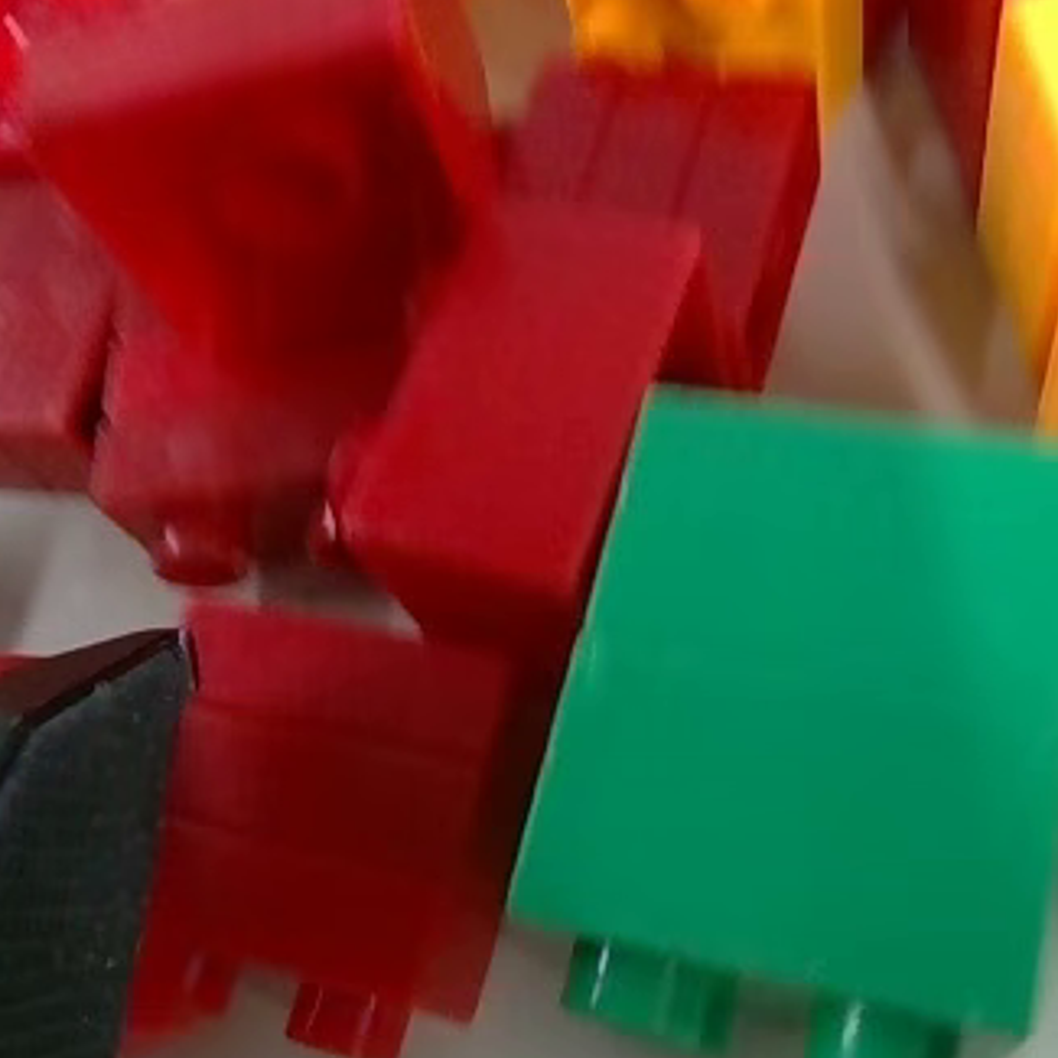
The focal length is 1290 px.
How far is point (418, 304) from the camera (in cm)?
10.2
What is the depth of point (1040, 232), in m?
0.100
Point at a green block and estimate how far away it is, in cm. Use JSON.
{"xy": [808, 727], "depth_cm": 8.1}
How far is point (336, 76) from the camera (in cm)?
8.9
